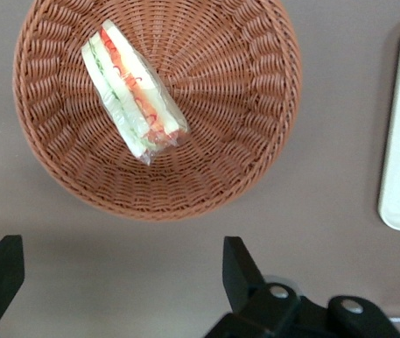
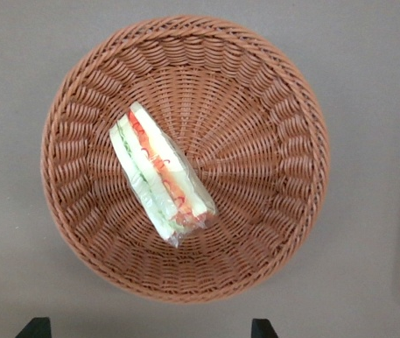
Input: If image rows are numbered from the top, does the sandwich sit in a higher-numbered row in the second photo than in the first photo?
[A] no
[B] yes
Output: [B] yes
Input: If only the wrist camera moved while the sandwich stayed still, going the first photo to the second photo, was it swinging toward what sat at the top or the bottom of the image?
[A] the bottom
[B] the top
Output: [B] the top
